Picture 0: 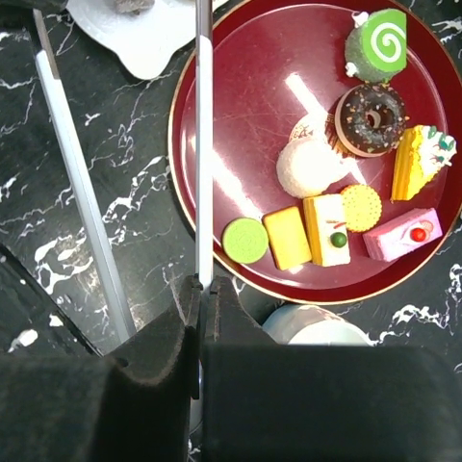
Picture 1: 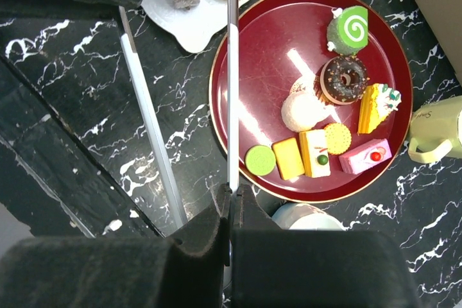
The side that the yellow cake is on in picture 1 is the right.
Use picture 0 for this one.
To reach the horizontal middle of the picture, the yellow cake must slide left.
